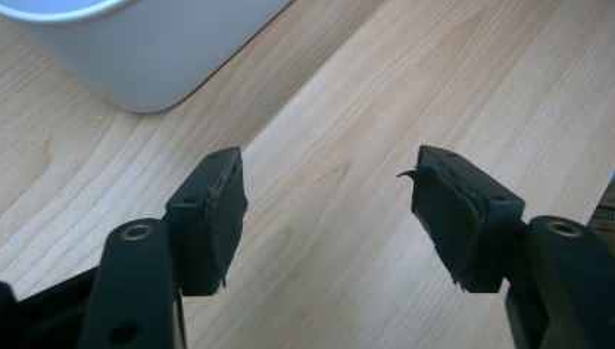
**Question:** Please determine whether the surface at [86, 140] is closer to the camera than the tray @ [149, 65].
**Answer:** nope

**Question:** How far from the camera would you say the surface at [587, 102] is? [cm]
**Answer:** The depth is 20.0 cm.

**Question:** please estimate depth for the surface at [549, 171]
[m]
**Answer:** The camera is 0.184 m from the surface at [549, 171].

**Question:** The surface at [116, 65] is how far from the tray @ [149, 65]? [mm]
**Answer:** About 13 mm, straight-line.

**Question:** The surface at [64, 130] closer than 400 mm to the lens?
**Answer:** yep

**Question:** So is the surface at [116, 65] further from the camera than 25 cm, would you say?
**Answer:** nope

